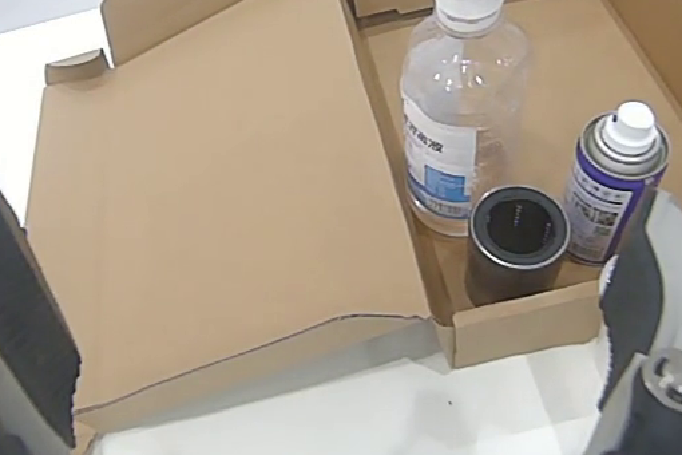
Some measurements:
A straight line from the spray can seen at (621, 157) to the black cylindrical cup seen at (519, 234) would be 2.6 in long.
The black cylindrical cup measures 1.9 in across.
